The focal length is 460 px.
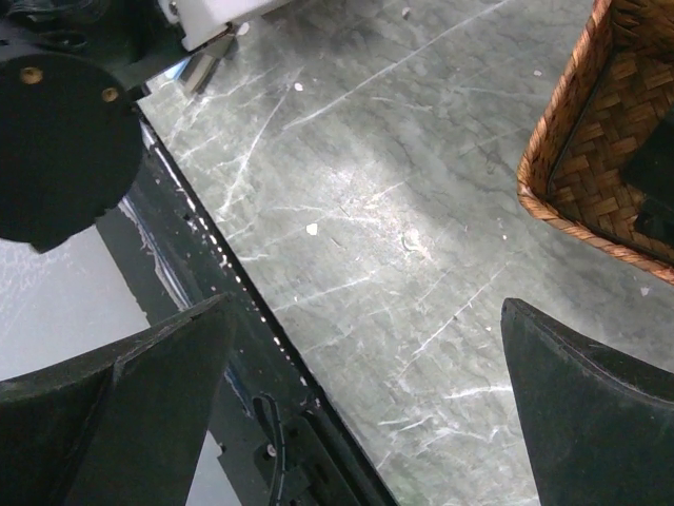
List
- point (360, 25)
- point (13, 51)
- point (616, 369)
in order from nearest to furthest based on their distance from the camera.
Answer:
point (616, 369), point (13, 51), point (360, 25)

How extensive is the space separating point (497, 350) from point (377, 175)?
138 mm

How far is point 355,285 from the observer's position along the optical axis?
32.4cm

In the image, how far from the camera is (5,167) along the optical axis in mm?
123

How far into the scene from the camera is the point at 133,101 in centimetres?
14.3

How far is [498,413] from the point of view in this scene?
271mm

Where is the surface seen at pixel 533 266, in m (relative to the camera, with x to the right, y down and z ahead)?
(0.115, 0.008, 0.256)

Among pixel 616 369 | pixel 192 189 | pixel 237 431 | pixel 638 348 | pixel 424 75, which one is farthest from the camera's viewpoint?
pixel 192 189

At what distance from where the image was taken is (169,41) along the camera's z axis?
0.208m

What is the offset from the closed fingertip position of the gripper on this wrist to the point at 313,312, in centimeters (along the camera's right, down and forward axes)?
(-2.6, 2.6, 19.6)

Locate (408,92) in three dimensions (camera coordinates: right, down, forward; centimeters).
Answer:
(4.7, -10.5, 29.6)

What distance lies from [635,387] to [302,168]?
0.973ft

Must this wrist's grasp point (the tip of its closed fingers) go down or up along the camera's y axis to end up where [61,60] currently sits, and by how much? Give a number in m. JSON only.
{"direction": "up", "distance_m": 0.067}

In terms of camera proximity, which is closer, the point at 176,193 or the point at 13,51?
the point at 13,51

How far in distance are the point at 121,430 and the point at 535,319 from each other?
97 mm

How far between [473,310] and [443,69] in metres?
0.153

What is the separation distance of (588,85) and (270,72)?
23.5 cm

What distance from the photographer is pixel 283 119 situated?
35.4 centimetres

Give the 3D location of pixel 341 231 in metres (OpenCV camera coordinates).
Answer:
(0.004, -0.015, 0.329)

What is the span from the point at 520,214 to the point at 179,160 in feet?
0.988

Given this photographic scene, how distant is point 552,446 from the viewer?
0.330 ft

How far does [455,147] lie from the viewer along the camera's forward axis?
280mm

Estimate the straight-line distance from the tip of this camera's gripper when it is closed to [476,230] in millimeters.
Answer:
150

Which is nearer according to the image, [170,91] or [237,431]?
[237,431]

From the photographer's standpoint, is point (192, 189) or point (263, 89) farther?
point (192, 189)

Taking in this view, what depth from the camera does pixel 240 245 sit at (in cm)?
38.3

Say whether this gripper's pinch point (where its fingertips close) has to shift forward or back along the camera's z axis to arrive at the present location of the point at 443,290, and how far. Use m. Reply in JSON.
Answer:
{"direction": "forward", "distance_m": 0.139}
